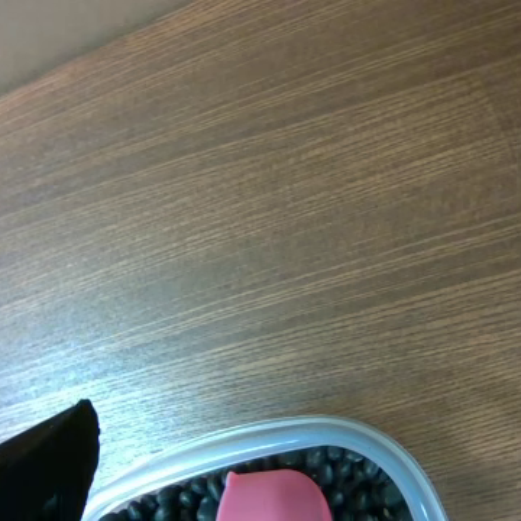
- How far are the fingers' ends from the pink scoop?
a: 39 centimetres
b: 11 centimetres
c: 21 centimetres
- b
